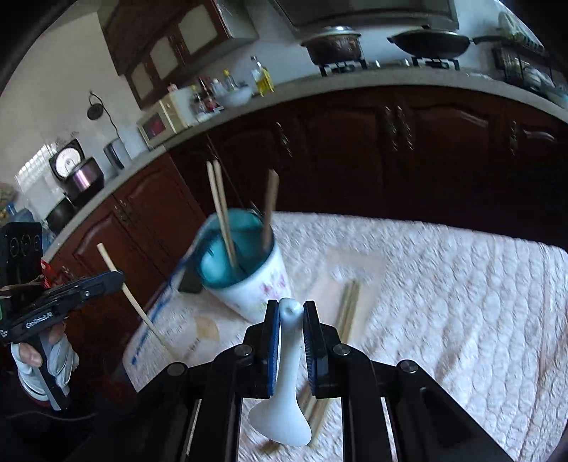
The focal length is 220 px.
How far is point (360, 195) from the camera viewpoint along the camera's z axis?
2.608 ft

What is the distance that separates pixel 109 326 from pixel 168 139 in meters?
1.244

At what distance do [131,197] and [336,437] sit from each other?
1270 millimetres

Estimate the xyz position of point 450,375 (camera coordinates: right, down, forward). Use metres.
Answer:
(0.193, 0.144, 0.172)

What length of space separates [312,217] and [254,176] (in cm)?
67.0

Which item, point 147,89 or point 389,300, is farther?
point 147,89

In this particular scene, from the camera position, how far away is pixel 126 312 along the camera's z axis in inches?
38.19

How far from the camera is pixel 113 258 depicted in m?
0.892

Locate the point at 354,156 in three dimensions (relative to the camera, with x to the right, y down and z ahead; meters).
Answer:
(0.239, -0.336, 0.687)

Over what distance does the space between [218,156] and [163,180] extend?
16.33 inches

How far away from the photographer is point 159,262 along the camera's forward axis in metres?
1.153

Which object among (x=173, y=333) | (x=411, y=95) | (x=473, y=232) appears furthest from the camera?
(x=411, y=95)

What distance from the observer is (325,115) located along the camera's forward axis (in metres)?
0.617

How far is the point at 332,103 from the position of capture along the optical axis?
57.5cm

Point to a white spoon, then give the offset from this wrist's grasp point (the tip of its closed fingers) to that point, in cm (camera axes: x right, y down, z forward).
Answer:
(284, 409), offset (-0.2, 6.0, -2.0)

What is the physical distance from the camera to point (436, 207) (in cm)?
65.8

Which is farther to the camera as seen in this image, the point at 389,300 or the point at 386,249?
the point at 386,249

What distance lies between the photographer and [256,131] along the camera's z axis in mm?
771
